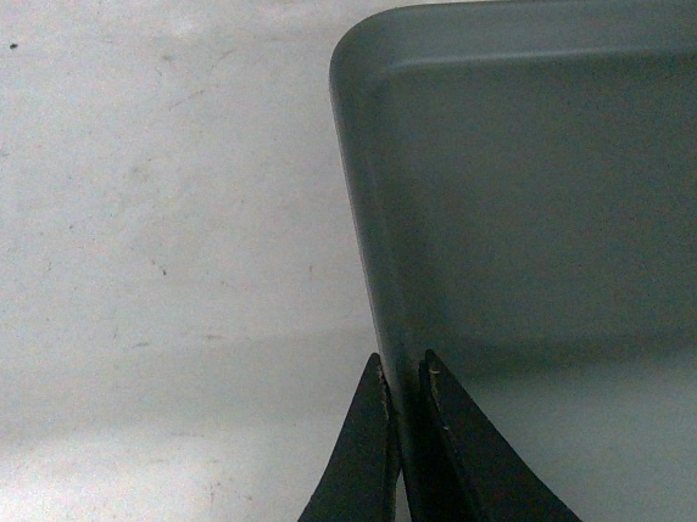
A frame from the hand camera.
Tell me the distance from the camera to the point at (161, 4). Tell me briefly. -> The depth of the point at (161, 4) is 7.3 in.
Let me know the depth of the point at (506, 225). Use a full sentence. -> The z-distance from the camera to the point at (506, 225) is 4.9 in.
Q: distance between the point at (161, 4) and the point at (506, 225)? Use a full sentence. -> As the crow flies, the point at (161, 4) to the point at (506, 225) is 6.0 in.
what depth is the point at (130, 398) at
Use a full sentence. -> From where the picture was taken, the point at (130, 398) is about 4.3 in away.
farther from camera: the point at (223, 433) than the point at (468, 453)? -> yes
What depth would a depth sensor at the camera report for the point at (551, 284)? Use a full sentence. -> Judging by eye, the point at (551, 284) is 4.6 in from the camera.
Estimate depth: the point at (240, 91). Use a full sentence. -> The distance from the camera to the point at (240, 91) is 6.6 in.
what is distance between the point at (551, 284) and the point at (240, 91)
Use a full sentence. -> The distance from the point at (551, 284) to the point at (240, 91) is 4.6 in.
